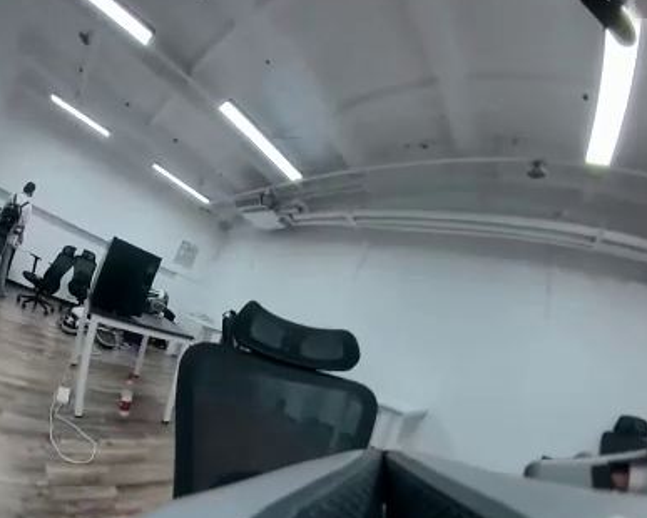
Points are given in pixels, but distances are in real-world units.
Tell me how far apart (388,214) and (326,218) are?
3.464 ft

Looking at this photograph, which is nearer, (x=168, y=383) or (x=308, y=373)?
(x=308, y=373)

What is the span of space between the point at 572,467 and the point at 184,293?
667.8 centimetres

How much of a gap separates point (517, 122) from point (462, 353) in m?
2.624

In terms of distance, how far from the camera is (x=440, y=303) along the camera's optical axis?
2.685 metres

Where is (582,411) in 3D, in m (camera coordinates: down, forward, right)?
(1.284, 1.257, 2.359)

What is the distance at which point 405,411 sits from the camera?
5.021 feet

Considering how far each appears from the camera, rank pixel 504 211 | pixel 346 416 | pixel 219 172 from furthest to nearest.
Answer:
pixel 219 172, pixel 504 211, pixel 346 416

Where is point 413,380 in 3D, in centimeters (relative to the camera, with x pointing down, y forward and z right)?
(130.2, 238.7, 96.3)

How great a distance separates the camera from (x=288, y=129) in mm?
3648

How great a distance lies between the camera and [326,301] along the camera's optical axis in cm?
365.6

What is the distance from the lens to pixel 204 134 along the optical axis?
4136 mm

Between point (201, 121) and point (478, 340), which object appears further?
point (201, 121)

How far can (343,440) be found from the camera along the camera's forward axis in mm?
550

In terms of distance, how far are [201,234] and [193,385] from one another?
6221 millimetres

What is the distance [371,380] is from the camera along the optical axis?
2662 mm

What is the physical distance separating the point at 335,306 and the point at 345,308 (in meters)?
0.170

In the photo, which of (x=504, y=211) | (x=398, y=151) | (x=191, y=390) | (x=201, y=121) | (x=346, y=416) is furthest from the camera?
(x=201, y=121)

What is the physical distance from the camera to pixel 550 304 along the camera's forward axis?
195.0cm

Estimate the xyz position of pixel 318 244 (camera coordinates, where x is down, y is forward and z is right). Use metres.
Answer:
(-0.244, 4.394, -0.087)

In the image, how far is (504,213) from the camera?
8.503 feet

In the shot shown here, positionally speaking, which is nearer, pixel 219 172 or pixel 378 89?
pixel 378 89

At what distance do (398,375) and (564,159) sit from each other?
3234mm
